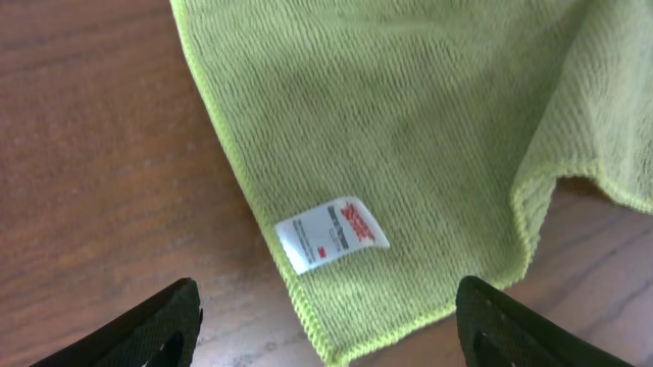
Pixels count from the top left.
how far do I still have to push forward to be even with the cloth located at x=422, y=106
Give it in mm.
58
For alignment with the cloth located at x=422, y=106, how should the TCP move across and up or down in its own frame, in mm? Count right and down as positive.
39, -44
